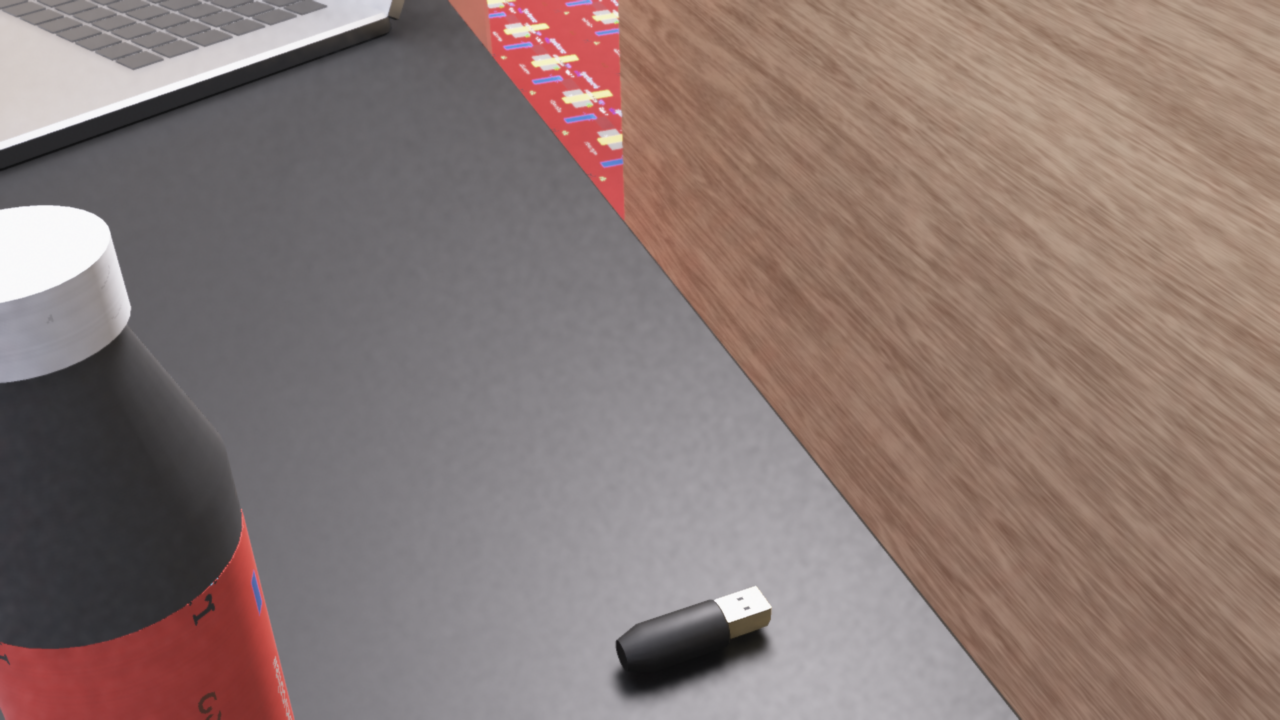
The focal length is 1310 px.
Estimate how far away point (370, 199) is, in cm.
52.2
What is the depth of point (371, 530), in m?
0.357
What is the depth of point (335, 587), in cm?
33.9
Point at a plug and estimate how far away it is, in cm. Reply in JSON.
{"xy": [691, 631], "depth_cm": 31.0}
